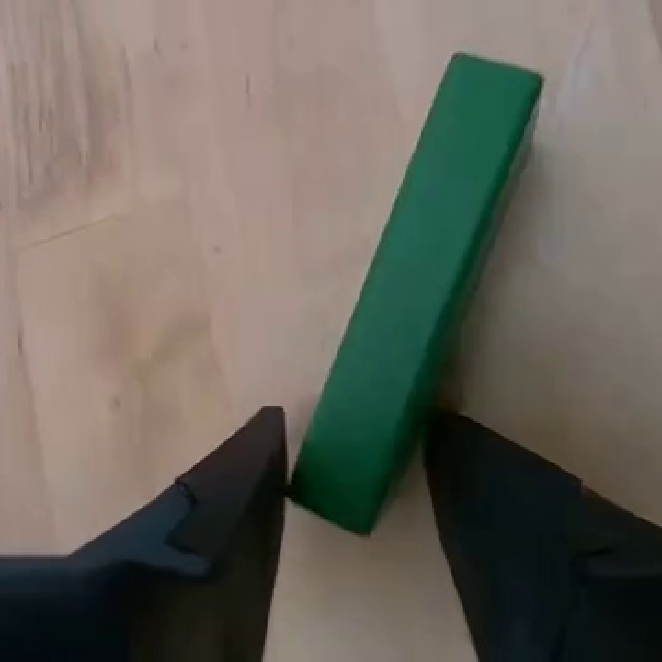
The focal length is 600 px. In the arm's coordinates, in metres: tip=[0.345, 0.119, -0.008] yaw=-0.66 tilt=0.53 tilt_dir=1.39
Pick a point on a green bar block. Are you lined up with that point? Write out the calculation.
Green bar block: pixel (423, 285)
Spot straight below the gripper: (362, 440)
Gap right in the image ~ 0.014 m
Gap up in the image ~ 0.023 m
Image right, in the arm's axes = (cos(yaw), sin(yaw)) = (cos(-0.66), sin(-0.66)) = (0.790, -0.613)
Image up, in the arm's axes = (-sin(yaw), cos(yaw)) = (0.613, 0.790)
Move = gap right * image right + gap up * image up = 0.014 * (0.790, -0.613) + 0.023 * (0.613, 0.790) = (0.025, 0.010) m
Goal = tip + move = (0.345, 0.119) + (0.025, 0.010) = (0.370, 0.129) m
Distance to move = sqrt(0.025**2 + 0.010**2) = 0.027 m
Lined up (within 0.02 m)? 0.027 >= 0.02, so no
